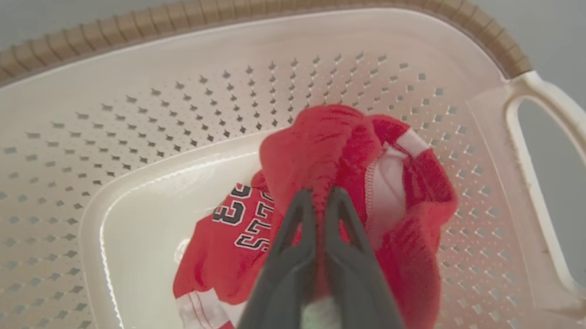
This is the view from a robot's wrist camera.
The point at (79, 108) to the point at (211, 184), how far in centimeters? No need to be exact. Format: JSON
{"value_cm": 12}

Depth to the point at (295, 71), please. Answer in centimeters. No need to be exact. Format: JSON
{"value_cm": 21}

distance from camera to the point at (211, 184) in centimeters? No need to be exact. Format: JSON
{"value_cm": 30}

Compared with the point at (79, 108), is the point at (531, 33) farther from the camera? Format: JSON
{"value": true}

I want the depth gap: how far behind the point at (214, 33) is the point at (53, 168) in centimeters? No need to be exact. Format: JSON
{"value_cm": 6}

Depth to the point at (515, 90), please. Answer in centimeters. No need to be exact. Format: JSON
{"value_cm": 17}

